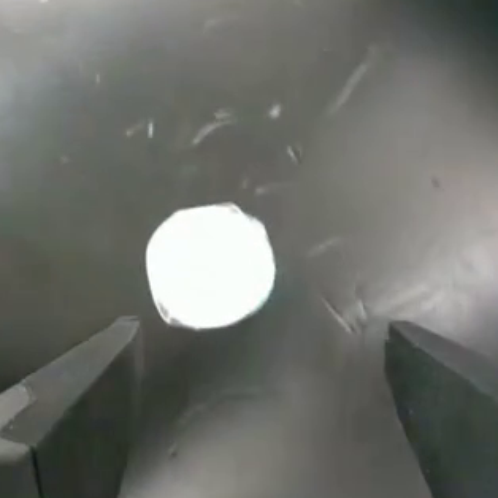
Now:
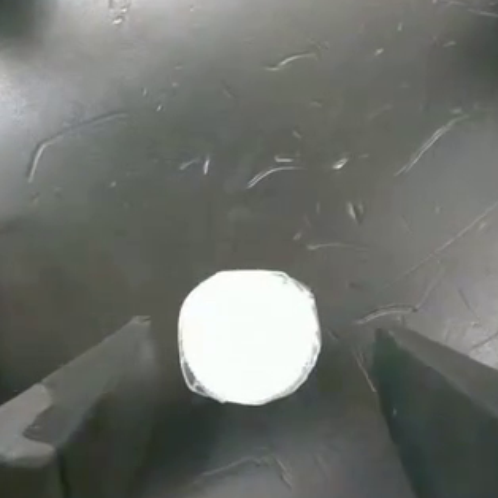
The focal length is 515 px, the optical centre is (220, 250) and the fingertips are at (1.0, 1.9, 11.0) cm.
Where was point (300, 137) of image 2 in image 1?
[235, 93]
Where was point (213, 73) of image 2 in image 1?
[144, 41]
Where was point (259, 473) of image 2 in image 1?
[242, 405]
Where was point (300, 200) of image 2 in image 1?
[243, 150]
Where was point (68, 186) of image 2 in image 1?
[20, 166]
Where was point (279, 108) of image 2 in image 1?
[212, 68]
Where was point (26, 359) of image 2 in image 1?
[5, 336]
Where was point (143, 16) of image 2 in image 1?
out of view
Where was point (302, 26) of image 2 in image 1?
out of view
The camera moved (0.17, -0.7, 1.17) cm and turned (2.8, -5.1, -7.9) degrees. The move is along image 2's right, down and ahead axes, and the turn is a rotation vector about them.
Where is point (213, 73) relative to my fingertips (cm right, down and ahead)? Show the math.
Match in image 1: (144, 41)
Lens distortion: small
With the camera's turn undone = (144, 41) rotated by (-2.8, 5.1, 7.9) degrees = (218, 66)
Parallax in y = 66 - 73 = -7 px, too small to triangulate
Estimated depth ≈ 17.9 cm
Right of the camera = (x - centre x) × depth / focal length = (213 - 220) × 17.9 / 515 = -0.2 cm
Down from the camera = (y - centre y) × depth / focal length = (73 - 250) × 17.9 / 515 = -6.2 cm
Offset = (right, down, depth) - fingertips = (-0.2, -6.2, 17.9) - (1.0, 1.9, 11.0) = (-1.2, -8.1, 6.9) cm
Would the fingertips close on that exact spot? no
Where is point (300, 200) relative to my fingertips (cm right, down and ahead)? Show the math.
Match in image 1: (243, 150)
Lens distortion: small
With the camera's turn undone = (243, 150) rotated by (-2.8, 5.1, 7.9) degrees = (301, 182)
Parallax in y = 182 - 200 = -18 px
Pixels from centre = 182 - 250 = -68 px
Depth = (focal length × move down - pixels from centre × move ahead) / parallax = (515 × (-0.7) - (-68) × 1.17) / (-18) = (-360.5 - (-79.56)) / (-18) = -280.94 / (-18) = 15.6 cm
Right of the camera = (x - centre x) × depth / focal length = (300 - 220) × 15.6 / 515 = 2.4 cm
Down from the camera = (y - centre y) × depth / focal length = (200 - 250) × 15.6 / 515 = -1.5 cm
Offset = (right, down, depth) - fingertips = (2.4, -1.5, 15.6) - (1.0, 1.9, 11.0) = (1.4, -3.4, 4.6) cm
Would the fingertips close on that exact spot? no
